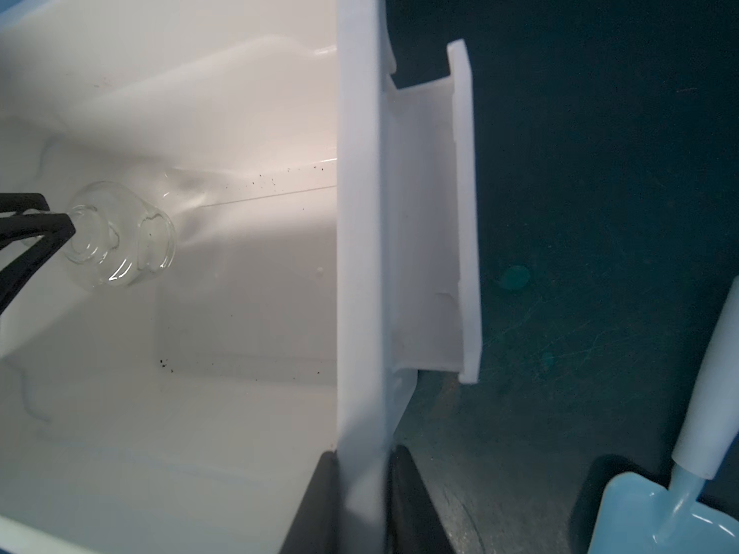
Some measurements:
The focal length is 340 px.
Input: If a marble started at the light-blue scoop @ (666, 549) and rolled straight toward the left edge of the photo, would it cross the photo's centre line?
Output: Yes.
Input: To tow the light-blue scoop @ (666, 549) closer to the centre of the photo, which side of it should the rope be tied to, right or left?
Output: Left.
